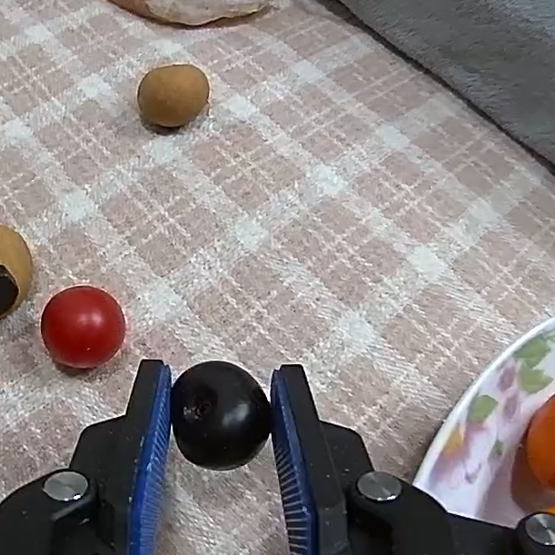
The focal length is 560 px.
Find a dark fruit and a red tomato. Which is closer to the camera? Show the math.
Dark fruit: pixel (216, 404), depth ≈ 11.4 cm
Red tomato: pixel (84, 326), depth ≈ 15.3 cm
Depths: 11.4 < 15.3
Closer to the camera: dark fruit
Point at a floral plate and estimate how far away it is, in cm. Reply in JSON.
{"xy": [473, 470], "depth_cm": 12.8}
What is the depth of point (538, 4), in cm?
18.6
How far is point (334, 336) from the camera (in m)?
0.174
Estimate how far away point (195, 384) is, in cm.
11.8
